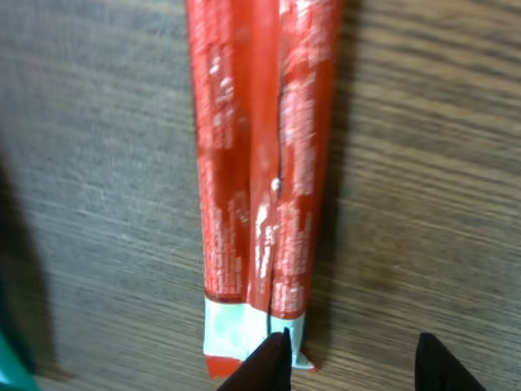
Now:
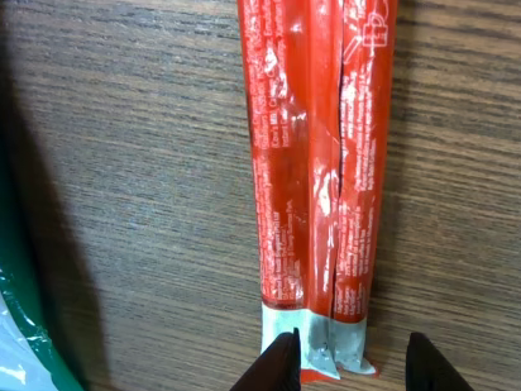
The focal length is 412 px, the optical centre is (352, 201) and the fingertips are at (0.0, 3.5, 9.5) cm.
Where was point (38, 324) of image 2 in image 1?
out of view
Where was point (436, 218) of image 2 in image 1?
[375, 224]
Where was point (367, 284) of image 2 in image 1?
[305, 283]
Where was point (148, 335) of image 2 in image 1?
[95, 321]
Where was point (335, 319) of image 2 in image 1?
[272, 315]
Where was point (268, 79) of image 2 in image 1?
[212, 83]
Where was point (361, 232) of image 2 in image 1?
[298, 233]
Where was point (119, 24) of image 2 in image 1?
[72, 16]
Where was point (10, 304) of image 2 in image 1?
out of view
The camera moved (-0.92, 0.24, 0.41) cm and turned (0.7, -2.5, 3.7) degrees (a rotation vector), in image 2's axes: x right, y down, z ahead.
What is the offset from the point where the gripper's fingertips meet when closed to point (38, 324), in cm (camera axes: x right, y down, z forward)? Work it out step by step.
Same point in image 1: out of view, so can't triangulate
Estimated depth: about 11.8 cm
Right of the camera = (x - centre x) * depth / focal length = (38 - 352) * 11.8 / 412 = -9.0 cm
Down from the camera = (y - centre y) * depth / focal length = (324 - 201) * 11.8 / 412 = 3.5 cm
From the fingertips = (right, down, depth) - fingertips = (-9.0, 3.5, 11.8) - (0.0, 3.5, 9.5) = (-9.0, 0.0, 2.3) cm
Between the fingers? no
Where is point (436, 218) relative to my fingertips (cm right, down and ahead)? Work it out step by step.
Same point in image 1: (375, 224)
Lens distortion: small
Corrected for the turn = (375, 224) rotated by (-0.7, 2.5, -3.7) degrees = (395, 227)
Shift in x = 395 - 436 = -41 px
Pixels from centre = 395 - 352 = 43 px
Depth = (focal length * move right - pixels from centre * move ahead) / shift = (412 * (-0.92) - 43 * 0.41) / (-41) = (-379.04 - 17.63) / (-41) = -396.67 / (-41) = 9.7 cm
Right of the camera = (x - centre x) * depth / focal length = (436 - 352) * 9.7 / 412 = 2.0 cm
Down from the camera = (y - centre y) * depth / focal length = (218 - 201) * 9.7 / 412 = 0.4 cm
From the fingertips = (right, down, depth) - fingertips = (2.0, 0.4, 9.7) - (0.0, 3.5, 9.5) = (2.0, -3.1, 0.2) cm
Between the fingers? no
